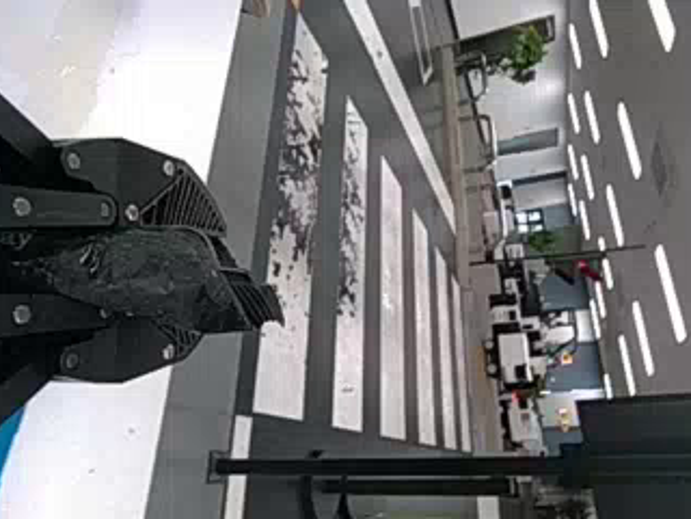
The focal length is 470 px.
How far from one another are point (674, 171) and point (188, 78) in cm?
596.6

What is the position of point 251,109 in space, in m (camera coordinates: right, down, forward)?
(-0.422, -0.681, 2.144)

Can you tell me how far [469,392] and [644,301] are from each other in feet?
11.122

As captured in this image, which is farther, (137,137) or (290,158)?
(290,158)

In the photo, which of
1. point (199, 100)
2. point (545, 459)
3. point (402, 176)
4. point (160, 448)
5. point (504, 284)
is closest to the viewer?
point (199, 100)

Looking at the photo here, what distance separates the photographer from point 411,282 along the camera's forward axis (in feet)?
14.067

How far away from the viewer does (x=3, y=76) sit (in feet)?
1.227

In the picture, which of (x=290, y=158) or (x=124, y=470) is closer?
(x=124, y=470)

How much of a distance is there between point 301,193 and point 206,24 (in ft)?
6.143

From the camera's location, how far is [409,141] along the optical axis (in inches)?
198.00

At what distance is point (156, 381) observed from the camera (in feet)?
1.533

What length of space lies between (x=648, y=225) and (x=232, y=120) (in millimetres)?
6395

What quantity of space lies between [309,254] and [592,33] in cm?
798.4

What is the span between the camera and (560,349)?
11.574 m

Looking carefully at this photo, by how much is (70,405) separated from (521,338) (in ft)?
25.017

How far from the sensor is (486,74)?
9224 millimetres

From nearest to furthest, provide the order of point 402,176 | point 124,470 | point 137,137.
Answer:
point 124,470 < point 137,137 < point 402,176

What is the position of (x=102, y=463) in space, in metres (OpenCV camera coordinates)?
(-0.203, 0.171, 0.403)

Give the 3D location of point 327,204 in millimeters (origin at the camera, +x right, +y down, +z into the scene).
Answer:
(-104, -324, 2763)

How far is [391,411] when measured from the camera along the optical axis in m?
3.321

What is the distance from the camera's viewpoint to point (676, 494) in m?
1.141

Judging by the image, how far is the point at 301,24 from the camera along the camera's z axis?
9.178ft

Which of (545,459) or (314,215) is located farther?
(314,215)
